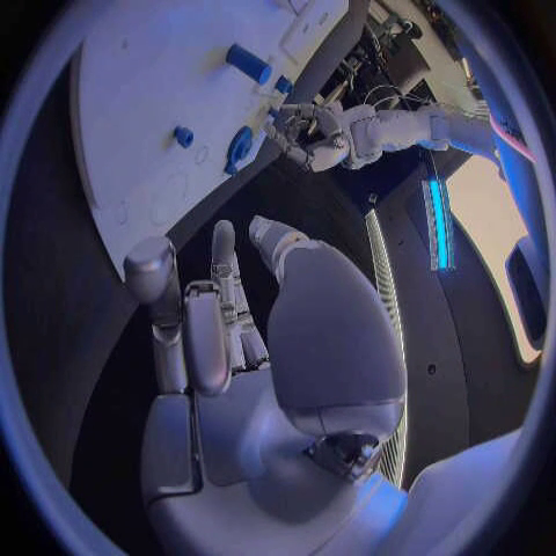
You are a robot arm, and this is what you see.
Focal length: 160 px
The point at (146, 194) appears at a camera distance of 4 inches.
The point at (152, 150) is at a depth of 3 inches.
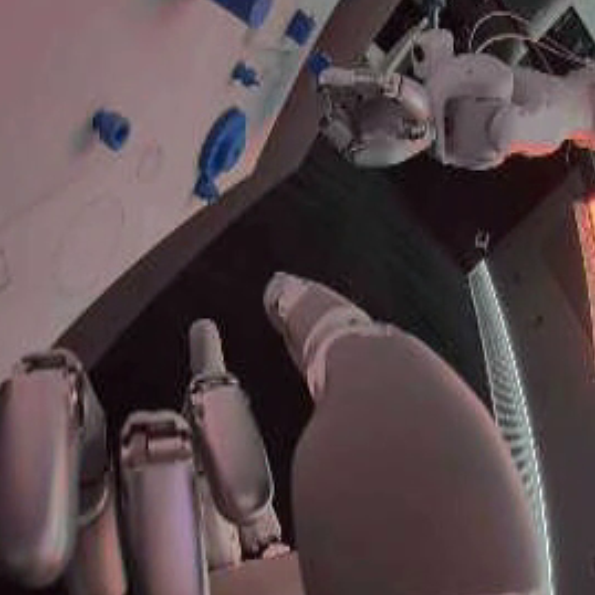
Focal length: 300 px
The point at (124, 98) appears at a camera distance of 5 inches.
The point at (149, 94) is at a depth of 6 inches.
